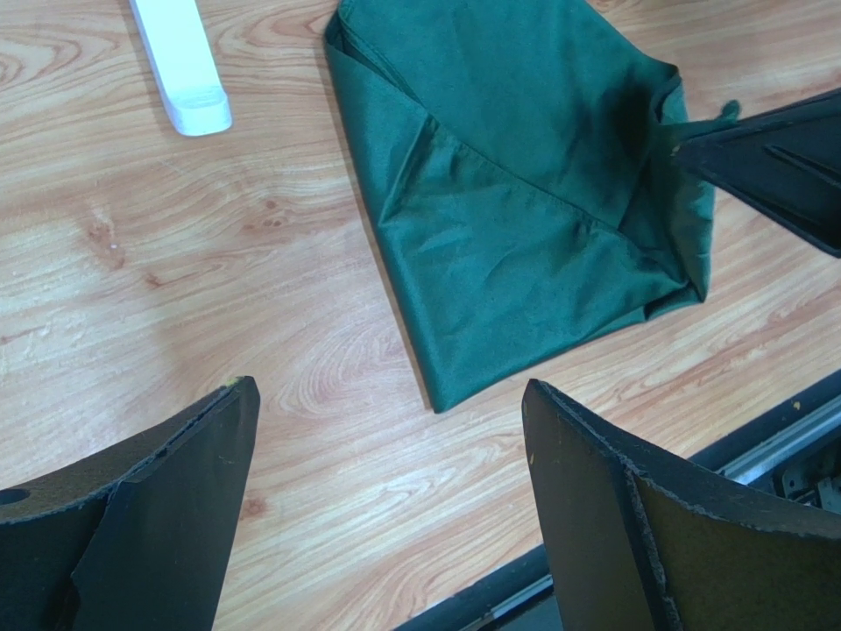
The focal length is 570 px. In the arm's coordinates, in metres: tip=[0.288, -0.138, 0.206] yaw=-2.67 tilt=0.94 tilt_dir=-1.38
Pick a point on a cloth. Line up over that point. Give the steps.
Cloth: pixel (514, 112)
Spot straight below the gripper: (273, 357)
Gap right in the picture: about 0.161 m
Gap up in the picture: about 0.166 m
Picture right, in the arm's axes = (cos(yaw), sin(yaw)) = (cos(-2.67), sin(-2.67)) = (-0.891, -0.454)
Picture up, in the arm's axes = (-sin(yaw), cos(yaw)) = (0.454, -0.891)
Move = gap right * picture right + gap up * picture up = 0.161 * (-0.891, -0.454) + 0.166 * (0.454, -0.891) = (-0.068, -0.221) m
Target = tip + move = (0.288, -0.138) + (-0.068, -0.221) = (0.220, -0.359) m
Distance to move = sqrt((-0.068)^2 + (-0.221)^2) = 0.231 m
Lined up before moving (within 0.02 m)? 0.231 >= 0.02, so no
